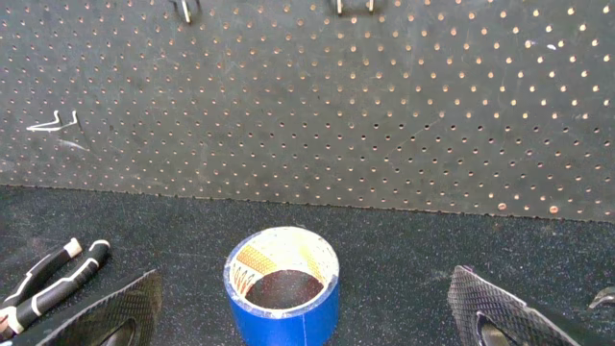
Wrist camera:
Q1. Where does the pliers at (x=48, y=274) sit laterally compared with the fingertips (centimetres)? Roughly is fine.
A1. Left 26 cm

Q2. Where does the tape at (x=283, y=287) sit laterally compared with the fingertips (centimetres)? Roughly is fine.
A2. Left 2 cm

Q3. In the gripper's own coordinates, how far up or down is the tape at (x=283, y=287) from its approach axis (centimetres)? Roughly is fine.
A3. Down 15 cm

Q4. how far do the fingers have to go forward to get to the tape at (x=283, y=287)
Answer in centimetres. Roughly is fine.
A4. 13 cm

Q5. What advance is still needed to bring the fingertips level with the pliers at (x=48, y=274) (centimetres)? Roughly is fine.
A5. 15 cm

